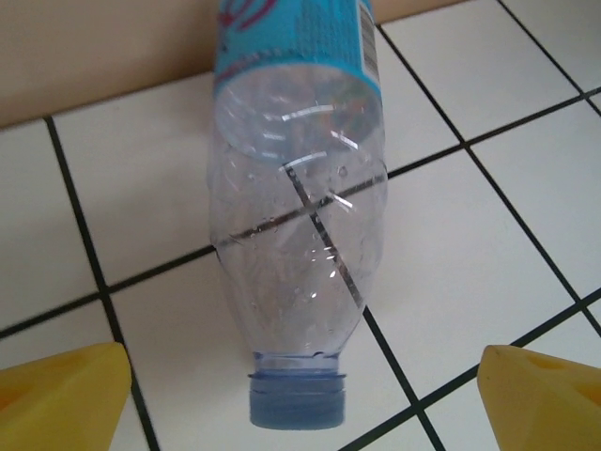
The blue label at <282, 42> is located 10.4 centimetres from the end effector's fingertips.
